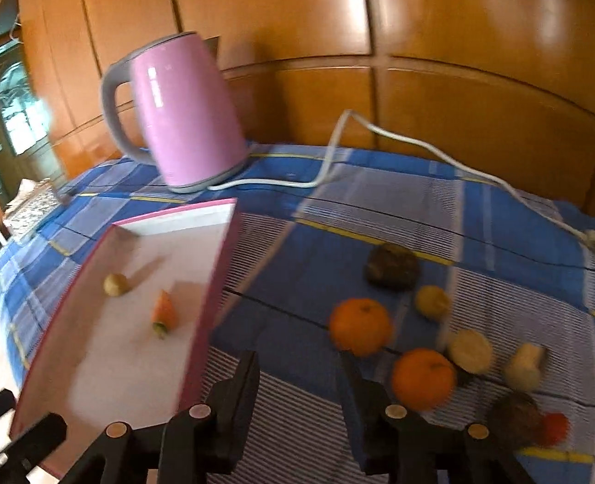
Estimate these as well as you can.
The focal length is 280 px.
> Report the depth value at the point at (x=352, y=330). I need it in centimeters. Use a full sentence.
Looking through the camera, the point at (x=352, y=330) is about 16.9 cm away.
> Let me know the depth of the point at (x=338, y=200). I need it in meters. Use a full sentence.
Seen from the camera, the point at (x=338, y=200) lies at a depth of 0.331 m.
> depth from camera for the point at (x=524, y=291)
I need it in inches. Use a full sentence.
The range from the camera to the point at (x=524, y=291) is 7.9 in.
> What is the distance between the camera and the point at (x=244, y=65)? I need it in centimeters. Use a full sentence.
The distance between the lens and the point at (x=244, y=65) is 45.0 cm.
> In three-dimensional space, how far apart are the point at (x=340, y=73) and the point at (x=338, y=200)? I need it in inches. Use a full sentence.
In the real scene, the point at (x=340, y=73) and the point at (x=338, y=200) are separated by 9.1 in, point to point.
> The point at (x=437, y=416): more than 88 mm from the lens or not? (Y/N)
Y
